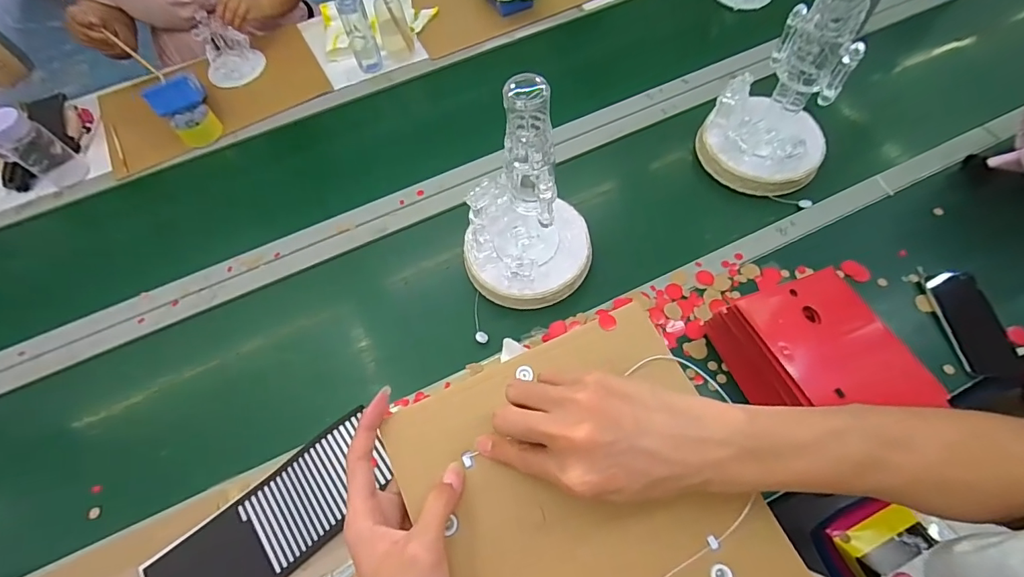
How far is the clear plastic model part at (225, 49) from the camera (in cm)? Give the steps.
Endpoints: (201, 10), (230, 88)
Actual size: about 18.8 cm
Size in the image = sqrt((230 - 201)^2 + (88 - 10)^2) = 83 px
Focal length: about 460 px
Distance = focal length * actual size / size in the image = 460 * 18.8 / 83 = 104.2 cm
